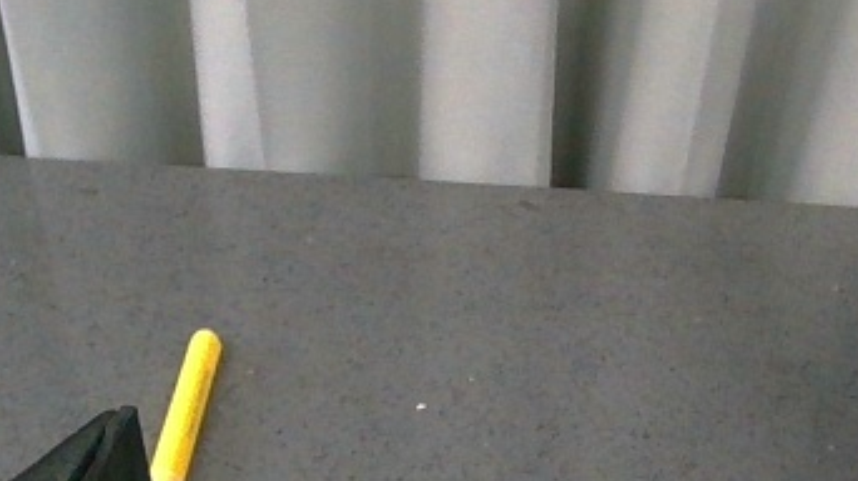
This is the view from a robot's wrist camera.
With the gripper as reference, the yellow marker at x=174, y=452 sits to the left.
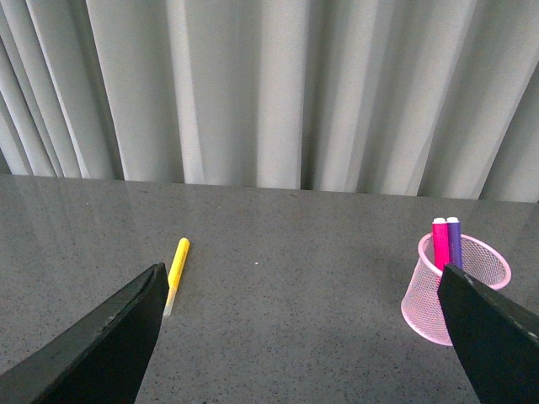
With the gripper as reference, the yellow marker at x=177, y=268 sits to the left.
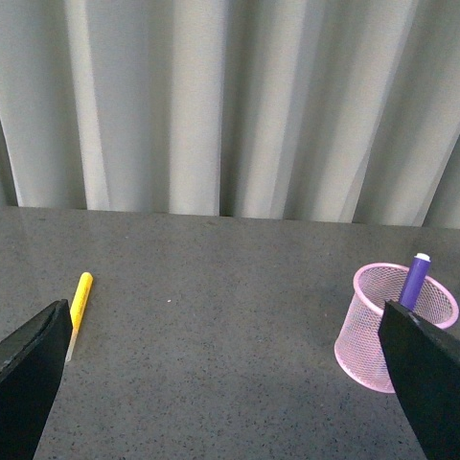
With the gripper as reference, the yellow marker at x=79, y=304 sits to the left.
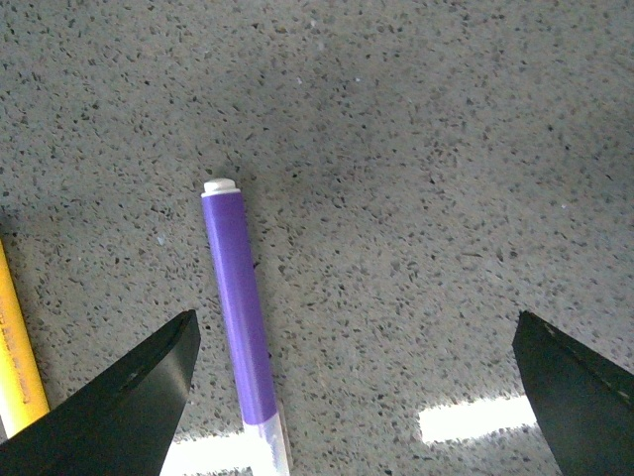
With the gripper as reference, the yellow marker at x=23, y=399 sits to the left.
